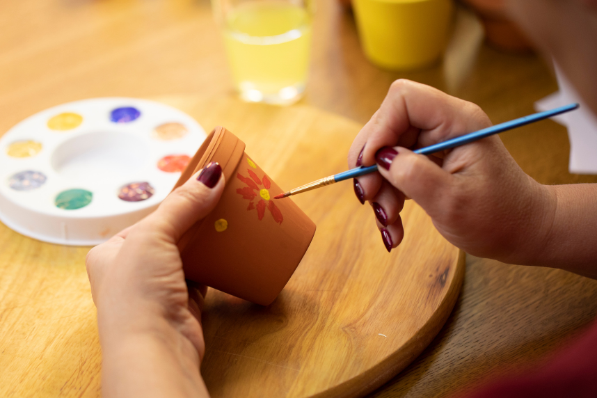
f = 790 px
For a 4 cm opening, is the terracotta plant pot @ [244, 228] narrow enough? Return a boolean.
false
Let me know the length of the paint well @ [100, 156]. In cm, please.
Estimated 6.8 cm.
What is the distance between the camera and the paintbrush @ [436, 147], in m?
Approximately 0.390 m.
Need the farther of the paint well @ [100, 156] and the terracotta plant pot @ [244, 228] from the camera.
The more distant is the paint well.
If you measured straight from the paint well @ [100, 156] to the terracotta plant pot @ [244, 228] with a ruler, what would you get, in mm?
roughly 185 mm
